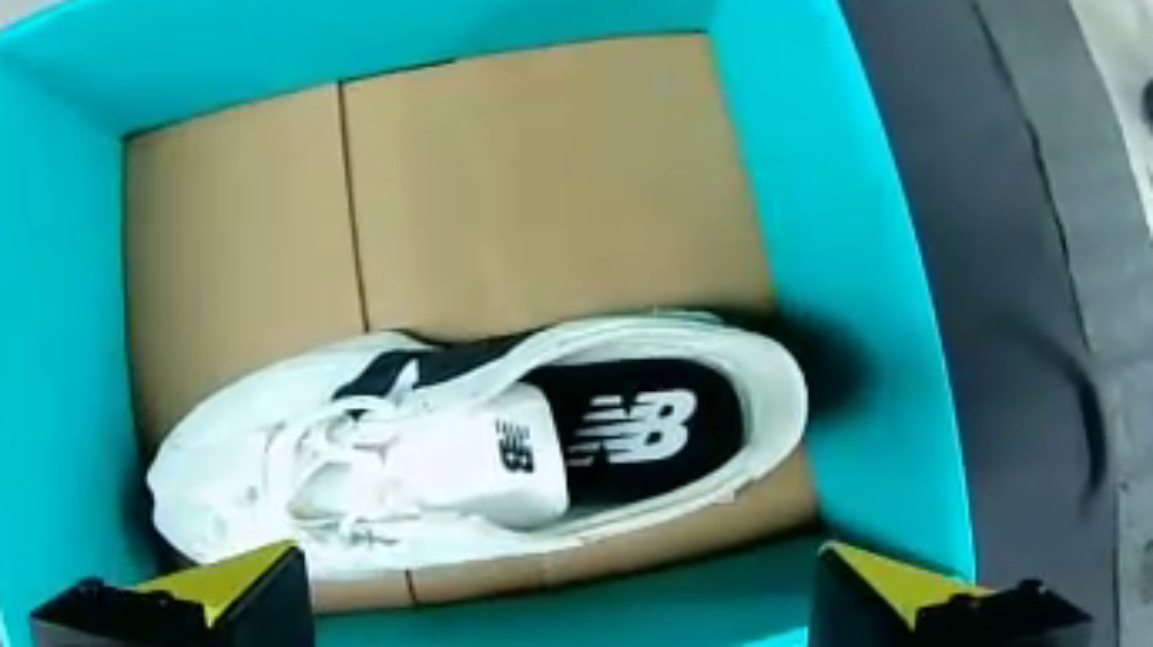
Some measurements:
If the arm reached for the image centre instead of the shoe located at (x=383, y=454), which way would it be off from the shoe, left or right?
Right
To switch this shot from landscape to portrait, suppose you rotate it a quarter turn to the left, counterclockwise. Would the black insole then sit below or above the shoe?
Above
